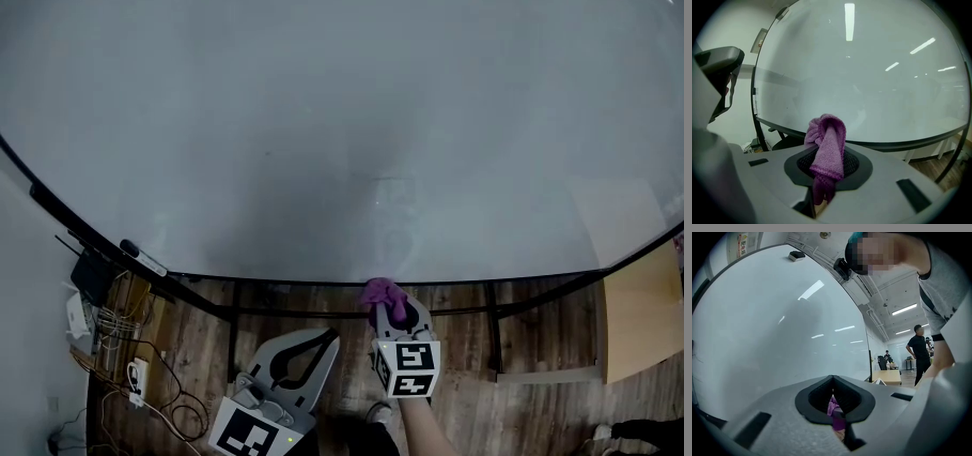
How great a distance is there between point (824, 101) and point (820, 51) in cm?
33.1

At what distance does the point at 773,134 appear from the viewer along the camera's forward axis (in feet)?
2.584

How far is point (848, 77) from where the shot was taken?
32.4 centimetres

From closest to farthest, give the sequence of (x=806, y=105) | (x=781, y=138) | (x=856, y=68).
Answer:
(x=856, y=68) → (x=806, y=105) → (x=781, y=138)

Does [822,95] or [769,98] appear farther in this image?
[769,98]

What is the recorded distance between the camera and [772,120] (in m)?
0.532

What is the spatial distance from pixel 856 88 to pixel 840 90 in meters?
0.086

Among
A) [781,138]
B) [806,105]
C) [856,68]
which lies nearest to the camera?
[856,68]

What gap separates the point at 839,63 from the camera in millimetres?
326

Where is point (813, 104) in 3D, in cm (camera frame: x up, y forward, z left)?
(2.8, 39.5, 9.7)

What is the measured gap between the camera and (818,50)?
34.7 cm

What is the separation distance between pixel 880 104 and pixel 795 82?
1.768 feet

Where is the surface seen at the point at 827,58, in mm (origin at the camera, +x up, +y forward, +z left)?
(311, 339, 17)

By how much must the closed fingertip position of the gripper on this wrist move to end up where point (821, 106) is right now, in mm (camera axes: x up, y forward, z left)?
(70, 275, 43)

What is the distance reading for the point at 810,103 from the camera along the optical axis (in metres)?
0.399

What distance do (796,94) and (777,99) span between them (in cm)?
22.8

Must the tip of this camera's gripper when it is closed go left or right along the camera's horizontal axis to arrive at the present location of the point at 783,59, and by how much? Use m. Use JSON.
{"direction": "left", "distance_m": 0.417}

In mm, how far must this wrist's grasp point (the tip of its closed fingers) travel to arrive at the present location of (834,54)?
443

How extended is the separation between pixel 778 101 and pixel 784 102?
0.092m

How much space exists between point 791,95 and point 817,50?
35.3 centimetres

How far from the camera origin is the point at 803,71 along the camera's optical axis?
1.272ft

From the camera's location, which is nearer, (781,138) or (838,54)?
(838,54)

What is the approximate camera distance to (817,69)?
1.188ft

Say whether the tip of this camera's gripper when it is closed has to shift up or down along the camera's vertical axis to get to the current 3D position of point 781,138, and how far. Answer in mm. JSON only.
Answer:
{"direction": "down", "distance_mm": 345}

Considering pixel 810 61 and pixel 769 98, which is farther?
pixel 769 98

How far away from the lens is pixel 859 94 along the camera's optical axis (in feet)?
1.042

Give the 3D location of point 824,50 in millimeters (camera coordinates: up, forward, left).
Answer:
(382, 338, 35)
